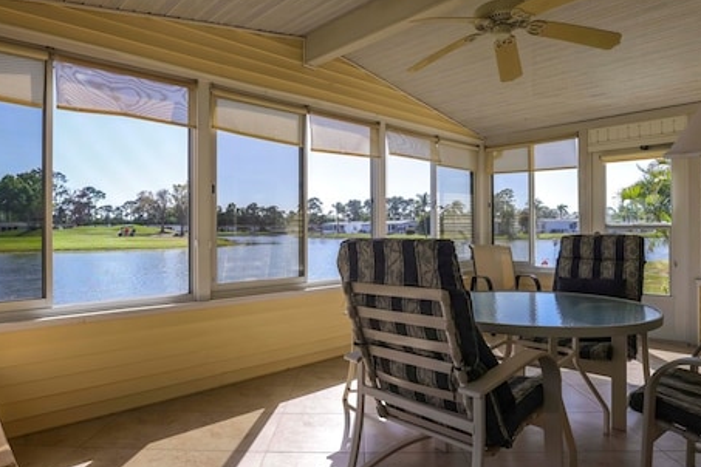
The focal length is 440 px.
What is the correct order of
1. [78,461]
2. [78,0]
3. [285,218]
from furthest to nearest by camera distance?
[285,218] → [78,0] → [78,461]

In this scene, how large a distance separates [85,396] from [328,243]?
2291 millimetres

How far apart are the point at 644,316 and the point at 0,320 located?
3.48 meters

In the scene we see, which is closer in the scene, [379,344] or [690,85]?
[379,344]

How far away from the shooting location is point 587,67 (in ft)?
12.9

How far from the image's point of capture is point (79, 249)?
277 cm

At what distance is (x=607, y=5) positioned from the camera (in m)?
3.01

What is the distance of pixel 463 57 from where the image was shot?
394 centimetres

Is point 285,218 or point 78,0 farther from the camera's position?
point 285,218

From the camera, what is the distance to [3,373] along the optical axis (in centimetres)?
238

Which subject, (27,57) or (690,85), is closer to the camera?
(27,57)

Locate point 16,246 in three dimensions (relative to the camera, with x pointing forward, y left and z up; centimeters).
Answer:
(255, 198, -8)

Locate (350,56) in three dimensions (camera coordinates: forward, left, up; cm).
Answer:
(423, 1, 170)

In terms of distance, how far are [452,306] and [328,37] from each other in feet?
9.14

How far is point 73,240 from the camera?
275 centimetres

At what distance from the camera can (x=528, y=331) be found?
2.03m

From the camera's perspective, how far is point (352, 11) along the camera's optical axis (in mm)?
3298

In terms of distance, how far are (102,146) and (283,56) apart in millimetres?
1677

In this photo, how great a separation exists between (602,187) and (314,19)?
371cm

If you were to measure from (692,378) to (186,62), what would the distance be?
3.56 meters

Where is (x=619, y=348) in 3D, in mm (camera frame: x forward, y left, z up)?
(2575, -1547, -666)

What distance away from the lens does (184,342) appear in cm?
311

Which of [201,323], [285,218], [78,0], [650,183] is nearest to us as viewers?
[78,0]
